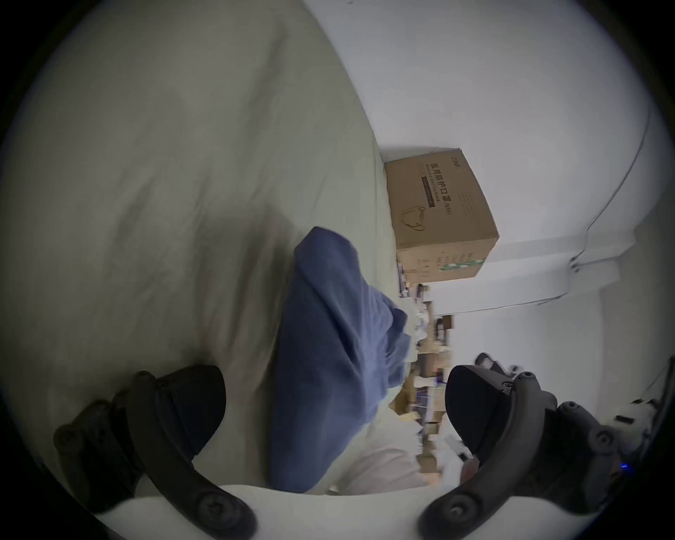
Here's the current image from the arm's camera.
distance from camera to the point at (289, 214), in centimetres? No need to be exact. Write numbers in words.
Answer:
Fifteen centimetres
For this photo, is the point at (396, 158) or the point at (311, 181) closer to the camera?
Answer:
The point at (311, 181)
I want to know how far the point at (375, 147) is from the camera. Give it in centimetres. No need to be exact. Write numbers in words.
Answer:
Eighty-four centimetres
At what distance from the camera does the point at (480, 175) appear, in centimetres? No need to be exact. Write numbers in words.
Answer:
One hundred three centimetres
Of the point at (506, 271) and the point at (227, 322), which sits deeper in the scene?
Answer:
The point at (506, 271)
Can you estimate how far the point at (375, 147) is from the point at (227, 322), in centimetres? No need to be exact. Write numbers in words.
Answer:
One hundred one centimetres
